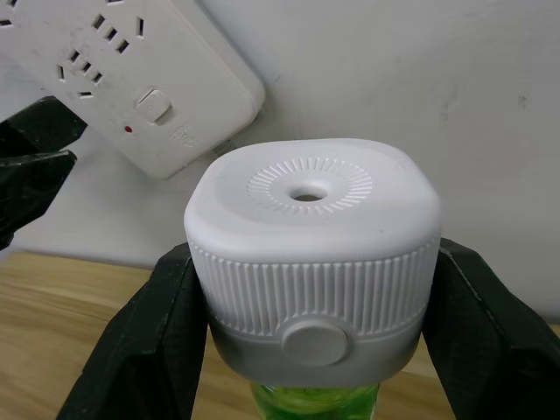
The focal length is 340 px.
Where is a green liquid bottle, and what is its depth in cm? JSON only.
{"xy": [315, 401], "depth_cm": 8.2}
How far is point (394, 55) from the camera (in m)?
0.155
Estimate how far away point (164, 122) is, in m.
0.167
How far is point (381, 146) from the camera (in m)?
0.095
